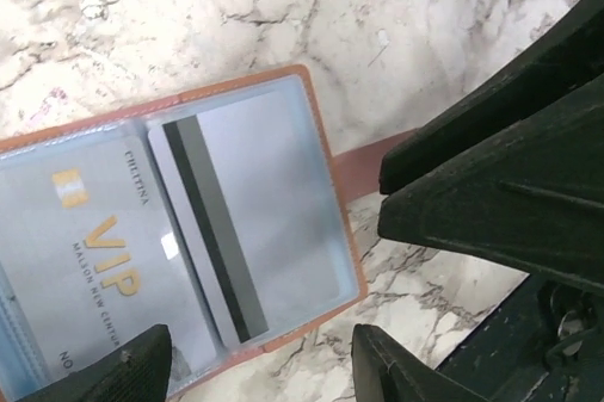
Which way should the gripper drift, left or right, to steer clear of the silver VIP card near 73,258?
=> right
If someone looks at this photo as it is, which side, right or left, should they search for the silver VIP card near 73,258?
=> left
